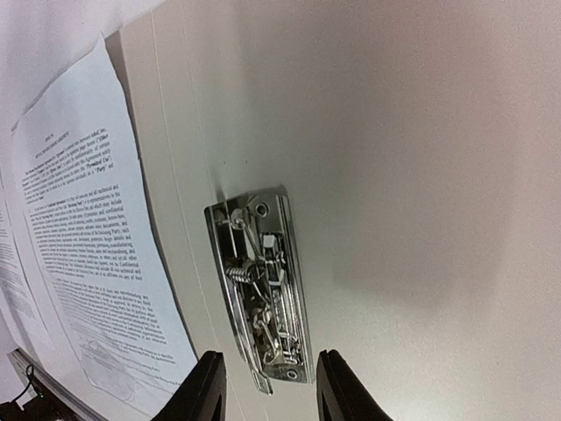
[INFO] the spot at pixel (399, 263) / the spot at pixel (32, 147) distance (cm): 28.5
[INFO] foreground pick, the clip at (259, 290) vs the spot at pixel (370, 99): spot at pixel (370, 99)
[INFO] lens-to-spot at pixel (32, 147) distance (cm): 20.1
[INFO] depth of the spot at pixel (399, 263) (cm): 10.5
[INFO] the spot at pixel (320, 177) camera distance (cm): 11.0
